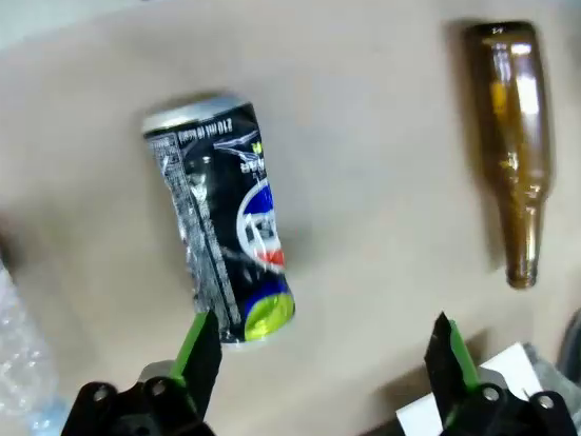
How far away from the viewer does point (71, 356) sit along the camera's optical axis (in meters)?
0.198

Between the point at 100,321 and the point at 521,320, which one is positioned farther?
the point at 521,320

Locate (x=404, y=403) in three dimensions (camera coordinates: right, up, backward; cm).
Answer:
(9.9, -16.0, -29.4)

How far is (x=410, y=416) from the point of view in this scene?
0.247 m

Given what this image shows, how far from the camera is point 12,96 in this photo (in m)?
0.155

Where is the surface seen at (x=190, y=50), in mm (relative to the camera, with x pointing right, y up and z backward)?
(-51, 87, -180)

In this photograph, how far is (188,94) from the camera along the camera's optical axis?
18.5cm

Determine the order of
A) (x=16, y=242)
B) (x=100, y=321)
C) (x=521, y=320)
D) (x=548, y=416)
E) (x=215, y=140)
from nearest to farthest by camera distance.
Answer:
(x=548, y=416) < (x=215, y=140) < (x=16, y=242) < (x=100, y=321) < (x=521, y=320)

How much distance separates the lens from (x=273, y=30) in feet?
0.621

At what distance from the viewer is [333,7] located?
195 millimetres

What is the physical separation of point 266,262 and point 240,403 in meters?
0.131

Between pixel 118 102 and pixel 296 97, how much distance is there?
95 millimetres

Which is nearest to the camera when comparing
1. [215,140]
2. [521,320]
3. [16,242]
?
[215,140]

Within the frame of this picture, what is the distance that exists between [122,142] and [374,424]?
0.951 ft

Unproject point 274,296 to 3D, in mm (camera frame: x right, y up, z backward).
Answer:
(-7, -37, -177)

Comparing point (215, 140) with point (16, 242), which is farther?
point (16, 242)

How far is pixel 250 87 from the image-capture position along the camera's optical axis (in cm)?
19.4

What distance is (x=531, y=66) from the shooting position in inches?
7.47

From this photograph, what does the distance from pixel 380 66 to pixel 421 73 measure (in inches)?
1.19

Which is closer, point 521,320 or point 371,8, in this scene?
point 371,8

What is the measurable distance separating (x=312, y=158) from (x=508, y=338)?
0.271m

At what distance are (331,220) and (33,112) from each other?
18.0cm

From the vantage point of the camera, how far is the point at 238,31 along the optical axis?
18.4 cm
